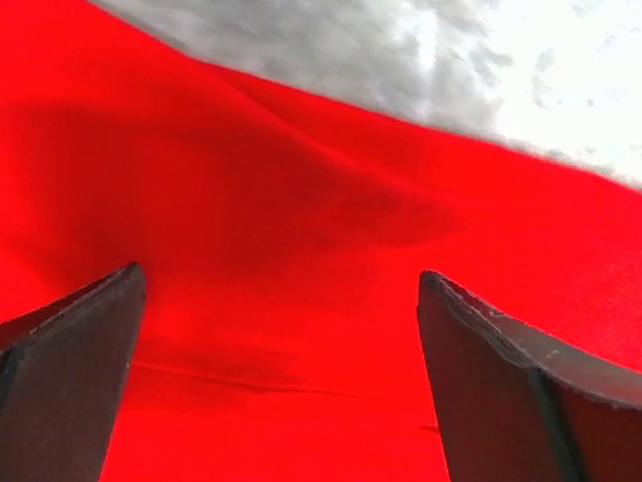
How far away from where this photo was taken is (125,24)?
124 mm

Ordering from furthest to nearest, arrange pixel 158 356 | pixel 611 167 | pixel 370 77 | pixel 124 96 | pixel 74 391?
1. pixel 611 167
2. pixel 158 356
3. pixel 370 77
4. pixel 124 96
5. pixel 74 391

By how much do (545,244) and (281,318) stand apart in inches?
4.07

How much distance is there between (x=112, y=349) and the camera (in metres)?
0.125

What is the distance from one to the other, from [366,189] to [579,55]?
0.267 ft

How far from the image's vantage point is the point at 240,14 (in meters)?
0.131

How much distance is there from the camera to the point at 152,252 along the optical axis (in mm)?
155

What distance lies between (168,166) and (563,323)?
0.580ft

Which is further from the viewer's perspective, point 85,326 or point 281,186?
point 281,186

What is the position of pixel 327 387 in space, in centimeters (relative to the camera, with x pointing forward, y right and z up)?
(20.0, 0.2, -5.5)

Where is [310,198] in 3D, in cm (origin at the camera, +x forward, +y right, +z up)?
(16.0, -0.3, 1.3)

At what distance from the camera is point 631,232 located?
213 mm

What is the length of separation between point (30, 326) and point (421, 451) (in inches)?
7.14

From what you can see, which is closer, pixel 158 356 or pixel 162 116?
pixel 162 116

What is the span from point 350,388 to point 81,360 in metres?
0.118

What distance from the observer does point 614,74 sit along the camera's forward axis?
176 mm

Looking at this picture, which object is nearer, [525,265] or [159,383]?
[159,383]

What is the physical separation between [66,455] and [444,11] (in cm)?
14.4

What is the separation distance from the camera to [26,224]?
0.460 ft

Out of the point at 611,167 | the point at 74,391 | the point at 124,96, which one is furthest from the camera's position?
the point at 611,167

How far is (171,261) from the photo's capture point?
158 mm

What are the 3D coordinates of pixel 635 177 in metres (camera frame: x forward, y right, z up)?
(0.202, 0.120, 0.024)

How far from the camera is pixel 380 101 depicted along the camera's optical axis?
15.5 cm
